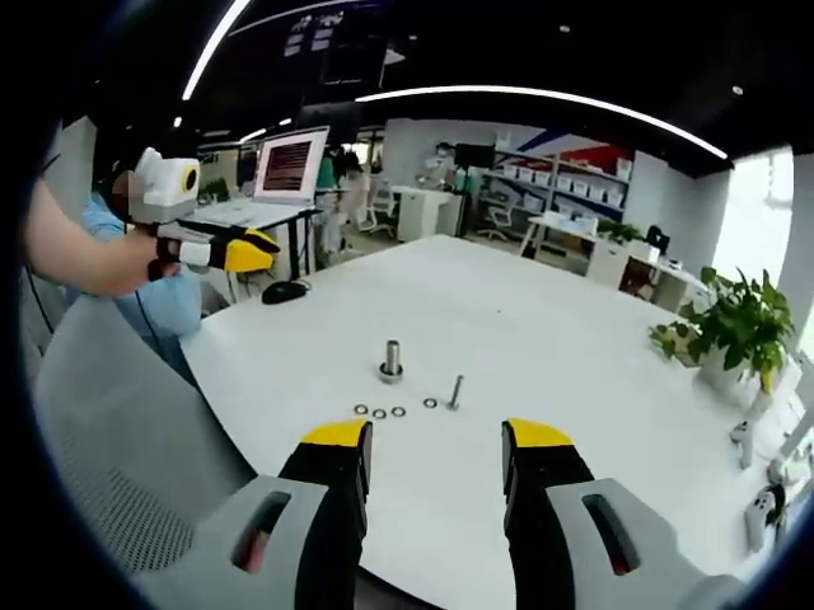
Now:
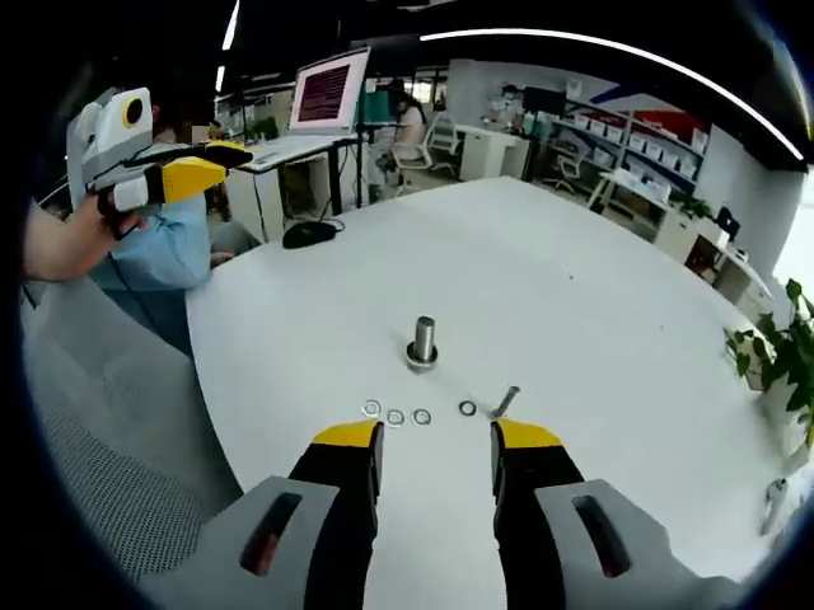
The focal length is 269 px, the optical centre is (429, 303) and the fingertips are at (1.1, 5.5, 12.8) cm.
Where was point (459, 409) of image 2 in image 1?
[424, 404]
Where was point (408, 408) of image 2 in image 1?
[388, 407]
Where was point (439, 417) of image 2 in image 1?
[411, 411]
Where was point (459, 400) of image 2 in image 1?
[423, 398]
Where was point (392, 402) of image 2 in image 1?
[375, 404]
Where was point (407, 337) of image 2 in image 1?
[378, 361]
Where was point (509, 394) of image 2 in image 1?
[457, 384]
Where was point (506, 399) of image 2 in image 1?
[456, 389]
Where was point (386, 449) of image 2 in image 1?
[374, 447]
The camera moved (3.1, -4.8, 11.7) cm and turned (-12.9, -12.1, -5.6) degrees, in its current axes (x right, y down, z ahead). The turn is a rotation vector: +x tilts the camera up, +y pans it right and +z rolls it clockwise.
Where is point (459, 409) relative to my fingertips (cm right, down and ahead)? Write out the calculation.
Same point in image 1: (424, 404)
Lens distortion: small
Without the rotation = (424, 404) rotated by (12.9, 12.1, 5.6) degrees = (474, 342)
Shift in y = 342 - 409 = -67 px
Pixels from centre = 342 - 303 = 39 px
Depth = (focal length * move down - pixels from centre * move ahead) / shift = (269 * (-4.8) - 39 * 11.7) / (-67) = (-1291.2 - 456.3) / (-67) = -1747.5 / (-67) = 26.1 cm
Right of the camera ~ 3.2 cm
Down from the camera ~ 10.9 cm
Offset = (right, down, depth) - fingertips = (3.2, 10.9, 26.1) - (1.1, 5.5, 12.8) = (2.1, 5.4, 13.3) cm
Between the fingers? no
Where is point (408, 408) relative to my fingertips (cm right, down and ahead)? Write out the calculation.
Same point in image 1: (388, 407)
Lens distortion: small
Without the rotation = (388, 407) rotated by (12.9, 12.1, 5.6) degrees = (440, 340)
Shift in y = 340 - 408 = -68 px
Pixels from centre = 340 - 303 = 37 px
Depth = (focal length * move down - pixels from centre * move ahead) / shift = (269 * (-4.8) - 37 * 11.7) / (-68) = (-1291.2 - 432.9) / (-68) = -1724.1 / (-68) = 25.4 cm
Right of the camera ~ -2.0 cm
Down from the camera ~ 10.5 cm
Offset = (right, down, depth) - fingertips = (-2.0, 10.5, 25.4) - (1.1, 5.5, 12.8) = (-3.1, 5.0, 12.6) cm
Between the fingers? no
